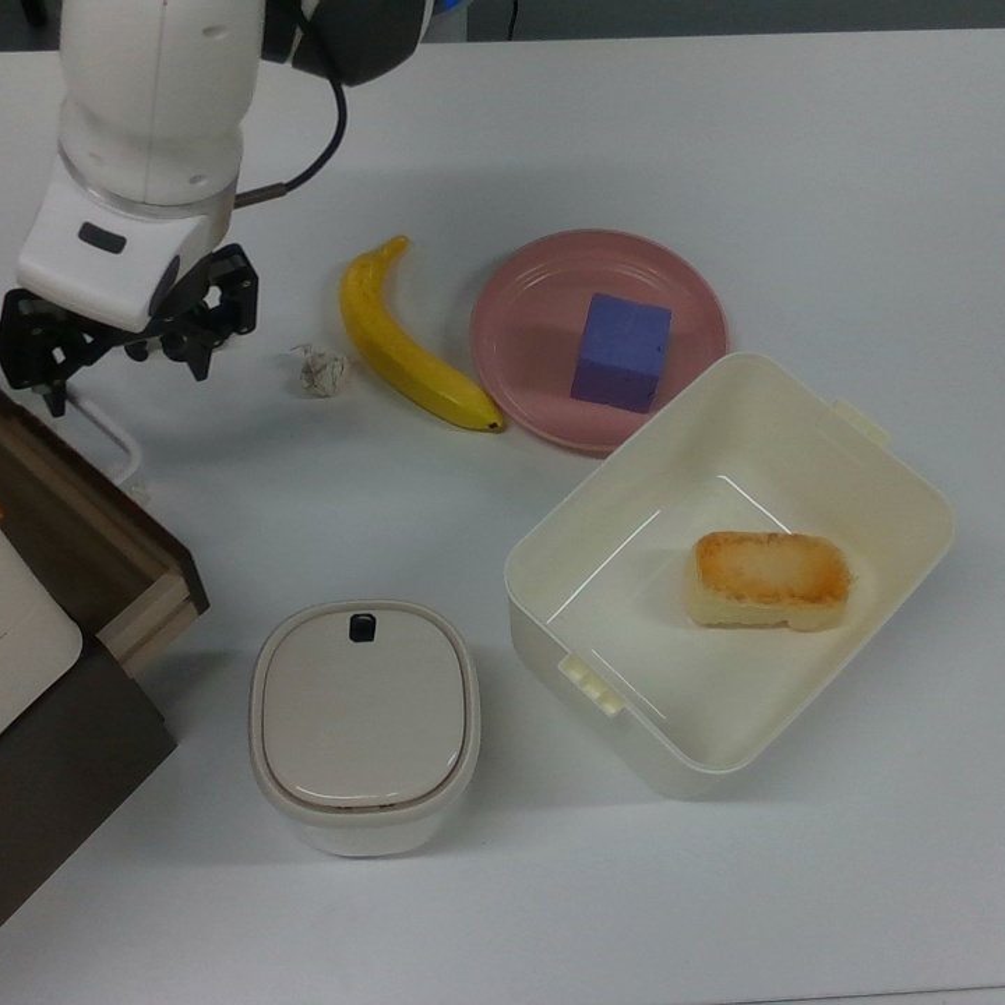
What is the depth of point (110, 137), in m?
0.56
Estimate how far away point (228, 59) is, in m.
0.53
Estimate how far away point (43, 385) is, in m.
0.74
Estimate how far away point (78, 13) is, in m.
0.52
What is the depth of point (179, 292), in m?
0.67
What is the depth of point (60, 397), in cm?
74.7
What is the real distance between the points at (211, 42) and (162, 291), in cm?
13.8
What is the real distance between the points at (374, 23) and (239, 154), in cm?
9.1
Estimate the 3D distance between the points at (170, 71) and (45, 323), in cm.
21.7
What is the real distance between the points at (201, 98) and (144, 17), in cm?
4.5
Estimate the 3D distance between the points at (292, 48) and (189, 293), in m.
0.14
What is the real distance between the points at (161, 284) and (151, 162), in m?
0.06
